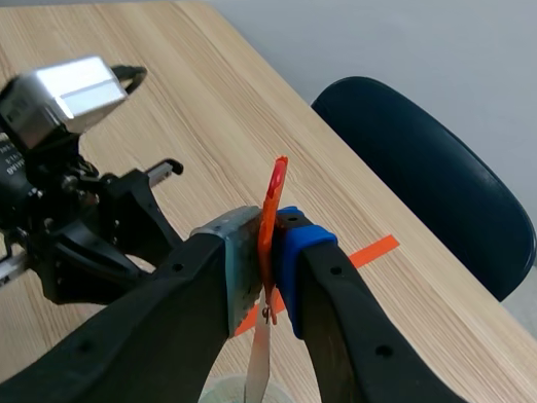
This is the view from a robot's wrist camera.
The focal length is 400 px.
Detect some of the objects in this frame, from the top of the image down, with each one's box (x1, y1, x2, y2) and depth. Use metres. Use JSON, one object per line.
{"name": "dark blue chair", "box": [312, 77, 536, 301], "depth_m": 0.601}
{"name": "orange tape strip", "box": [235, 234, 399, 336], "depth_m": 0.548}

